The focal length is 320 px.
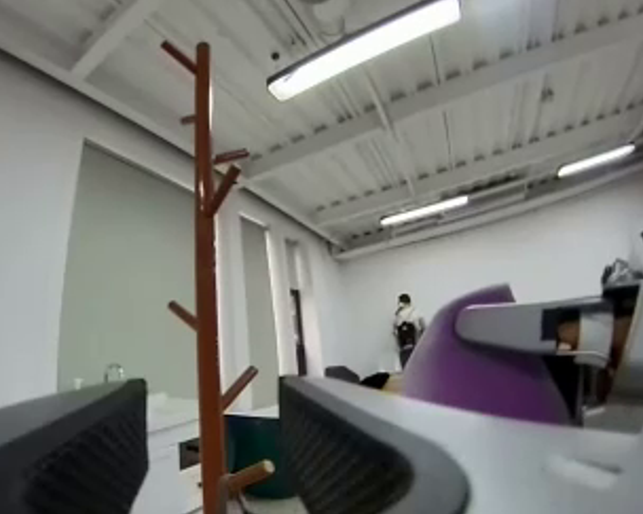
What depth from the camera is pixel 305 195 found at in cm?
387.1

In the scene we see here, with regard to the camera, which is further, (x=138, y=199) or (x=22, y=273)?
(x=138, y=199)

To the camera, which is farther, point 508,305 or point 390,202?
point 390,202

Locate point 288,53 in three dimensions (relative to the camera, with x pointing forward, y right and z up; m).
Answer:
(1.846, -0.146, 1.310)

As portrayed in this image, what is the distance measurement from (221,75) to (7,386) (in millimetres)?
2199

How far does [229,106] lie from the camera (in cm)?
217.5

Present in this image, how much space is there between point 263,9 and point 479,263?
429.3 cm

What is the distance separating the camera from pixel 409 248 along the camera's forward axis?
493.3 centimetres

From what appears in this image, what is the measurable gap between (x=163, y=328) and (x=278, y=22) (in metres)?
2.101

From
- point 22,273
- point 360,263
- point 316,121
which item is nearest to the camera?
point 22,273

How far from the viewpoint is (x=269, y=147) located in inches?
110.54

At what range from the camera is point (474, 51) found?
2.145 metres

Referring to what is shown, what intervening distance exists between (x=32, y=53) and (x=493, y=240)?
5.437 m

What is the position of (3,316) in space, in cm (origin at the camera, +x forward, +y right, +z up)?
(95.5, -137.8, -31.3)

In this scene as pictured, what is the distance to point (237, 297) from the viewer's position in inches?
107.64

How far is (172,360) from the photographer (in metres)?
1.977

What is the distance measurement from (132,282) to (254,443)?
130.9 cm

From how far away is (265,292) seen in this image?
3424 mm

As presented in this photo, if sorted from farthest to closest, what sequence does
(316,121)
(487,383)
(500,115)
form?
(500,115)
(316,121)
(487,383)

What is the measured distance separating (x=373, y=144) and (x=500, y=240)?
2699 millimetres

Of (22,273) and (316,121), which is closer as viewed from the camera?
(22,273)

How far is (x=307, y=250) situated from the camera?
4.329 metres

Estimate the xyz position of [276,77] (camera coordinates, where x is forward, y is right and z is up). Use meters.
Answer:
(1.682, -0.216, 1.041)
